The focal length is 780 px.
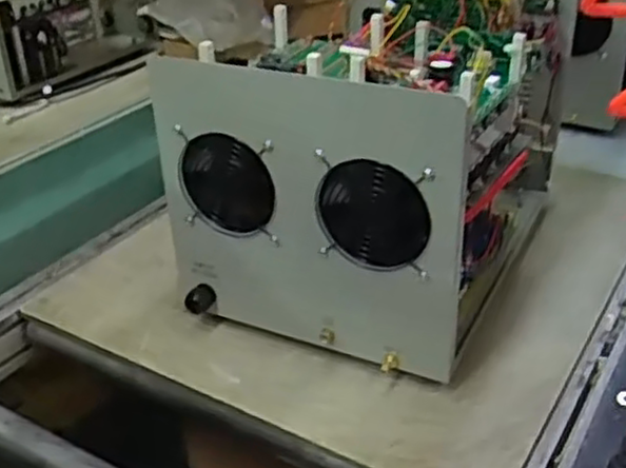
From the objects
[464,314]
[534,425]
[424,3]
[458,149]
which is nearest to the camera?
[458,149]

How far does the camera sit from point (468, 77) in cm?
68.0

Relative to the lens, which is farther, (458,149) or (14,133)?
(14,133)

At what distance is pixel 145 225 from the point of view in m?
1.072

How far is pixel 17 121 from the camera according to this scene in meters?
1.414

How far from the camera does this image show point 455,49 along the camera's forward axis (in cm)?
87.9

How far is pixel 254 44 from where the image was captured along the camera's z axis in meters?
1.467

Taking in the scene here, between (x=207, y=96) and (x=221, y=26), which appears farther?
(x=221, y=26)

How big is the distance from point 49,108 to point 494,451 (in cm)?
109.6

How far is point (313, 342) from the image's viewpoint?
0.821 meters

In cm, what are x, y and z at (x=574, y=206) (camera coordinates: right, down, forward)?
(36.4, -3.9, 108.8)

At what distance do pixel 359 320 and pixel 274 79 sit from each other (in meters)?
0.256

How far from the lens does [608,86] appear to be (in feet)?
4.215

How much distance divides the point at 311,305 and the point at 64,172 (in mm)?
648

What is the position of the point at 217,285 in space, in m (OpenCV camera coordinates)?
(-0.103, 0.055, 0.839)

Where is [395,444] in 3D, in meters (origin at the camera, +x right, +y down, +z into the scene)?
(0.076, 0.194, 0.719)

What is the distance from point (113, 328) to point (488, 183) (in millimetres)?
441

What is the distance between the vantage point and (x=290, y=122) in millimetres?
697

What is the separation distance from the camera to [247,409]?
760 mm

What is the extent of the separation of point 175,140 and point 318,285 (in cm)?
20.4

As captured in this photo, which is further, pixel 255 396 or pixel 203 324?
pixel 203 324

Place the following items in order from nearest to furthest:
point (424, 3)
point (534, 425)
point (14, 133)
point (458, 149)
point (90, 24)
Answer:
point (458, 149) < point (534, 425) < point (424, 3) < point (14, 133) < point (90, 24)

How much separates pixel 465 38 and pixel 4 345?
63.2cm
